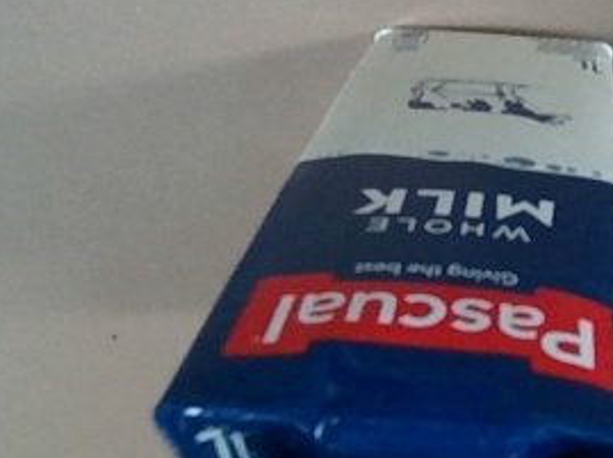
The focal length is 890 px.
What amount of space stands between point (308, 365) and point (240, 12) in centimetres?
18.9

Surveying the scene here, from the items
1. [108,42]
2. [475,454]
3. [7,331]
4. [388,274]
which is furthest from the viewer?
[7,331]

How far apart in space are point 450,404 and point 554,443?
0.015 meters

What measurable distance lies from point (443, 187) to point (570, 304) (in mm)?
44

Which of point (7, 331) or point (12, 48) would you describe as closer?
point (12, 48)

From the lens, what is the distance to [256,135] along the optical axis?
309 millimetres

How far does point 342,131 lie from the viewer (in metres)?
0.206

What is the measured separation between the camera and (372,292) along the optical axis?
13.9 centimetres

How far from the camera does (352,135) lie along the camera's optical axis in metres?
0.201

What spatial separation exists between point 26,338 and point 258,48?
16.0cm

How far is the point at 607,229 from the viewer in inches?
6.24

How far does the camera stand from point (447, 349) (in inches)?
4.91

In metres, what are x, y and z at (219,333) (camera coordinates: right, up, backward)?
(-0.012, -0.016, -0.137)

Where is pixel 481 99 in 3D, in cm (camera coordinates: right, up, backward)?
(4.4, 3.2, -21.7)

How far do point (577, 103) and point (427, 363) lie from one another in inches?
4.63

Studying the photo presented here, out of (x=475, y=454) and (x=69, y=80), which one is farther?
(x=69, y=80)

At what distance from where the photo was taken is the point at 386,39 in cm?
27.0

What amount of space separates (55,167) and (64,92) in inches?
1.16

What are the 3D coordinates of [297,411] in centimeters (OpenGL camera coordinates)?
(-0.1, -2.4, -11.8)

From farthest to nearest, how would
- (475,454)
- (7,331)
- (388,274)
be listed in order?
(7,331)
(388,274)
(475,454)

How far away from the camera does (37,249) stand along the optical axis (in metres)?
0.352

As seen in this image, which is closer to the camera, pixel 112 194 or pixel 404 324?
pixel 404 324

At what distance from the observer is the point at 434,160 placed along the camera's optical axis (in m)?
0.184
